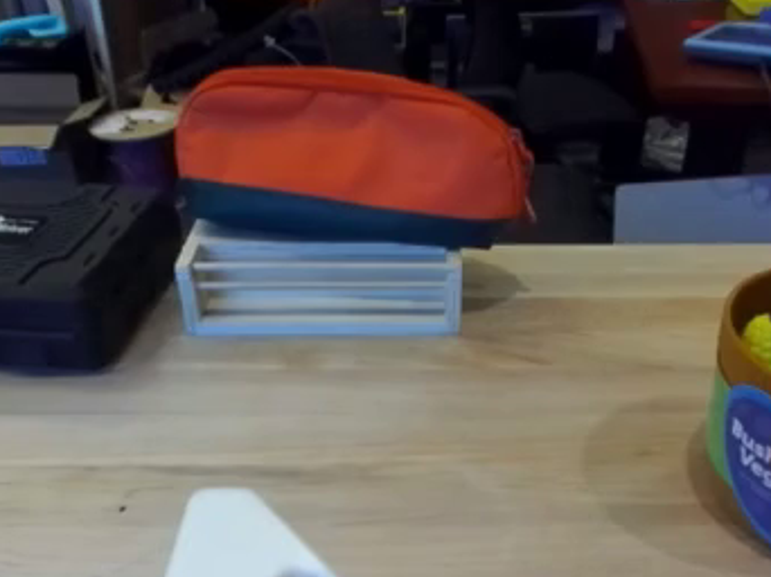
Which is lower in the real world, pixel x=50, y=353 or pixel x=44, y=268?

Pixel x=50, y=353

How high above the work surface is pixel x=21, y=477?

About 0.0 centimeters

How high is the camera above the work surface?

About 29.3 centimeters

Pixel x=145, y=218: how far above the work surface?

About 5.6 centimeters

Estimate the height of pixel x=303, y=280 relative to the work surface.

About 3.5 centimeters

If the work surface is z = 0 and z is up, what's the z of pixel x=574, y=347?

About 0.0 centimeters

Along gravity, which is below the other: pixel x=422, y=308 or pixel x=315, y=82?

Pixel x=422, y=308

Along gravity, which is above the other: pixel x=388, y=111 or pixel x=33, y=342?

Pixel x=388, y=111

